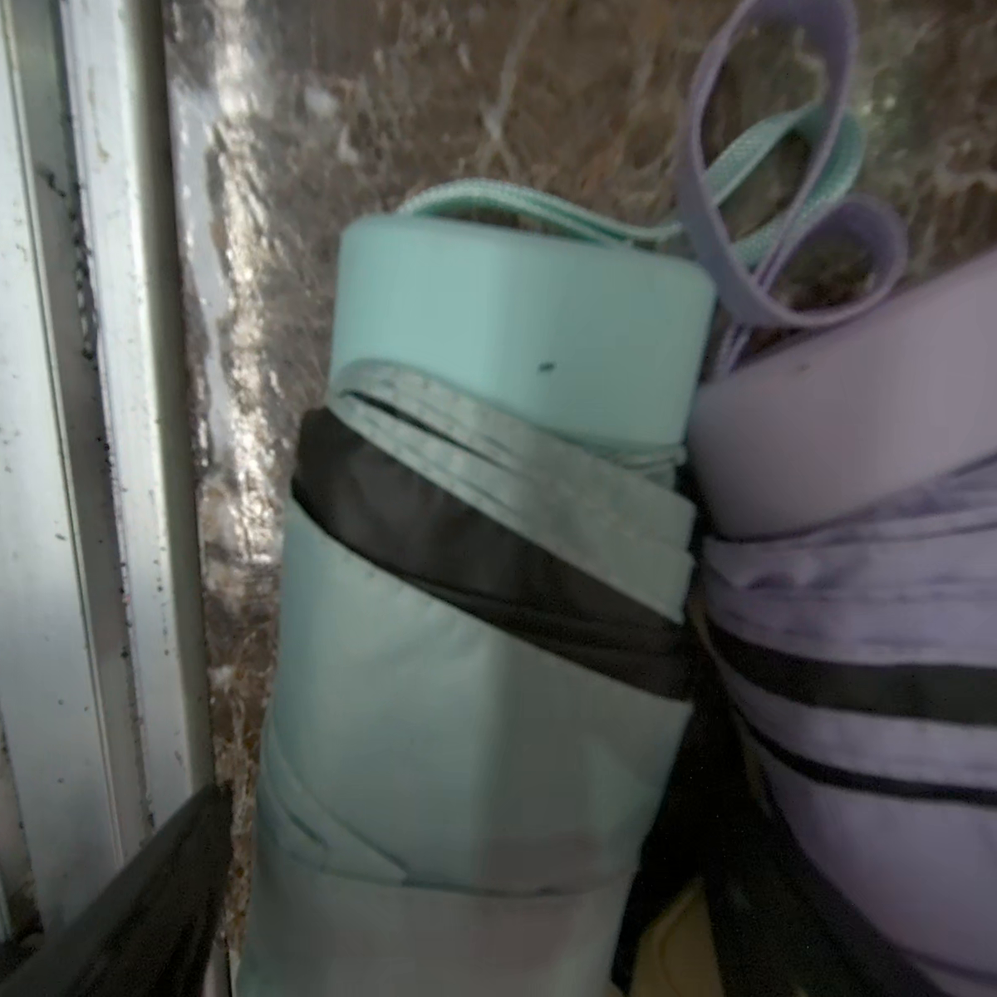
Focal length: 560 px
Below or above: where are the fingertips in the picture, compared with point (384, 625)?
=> below
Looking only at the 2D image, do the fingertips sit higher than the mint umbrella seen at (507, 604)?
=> no
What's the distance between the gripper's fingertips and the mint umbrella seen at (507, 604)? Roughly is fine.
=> 4 centimeters
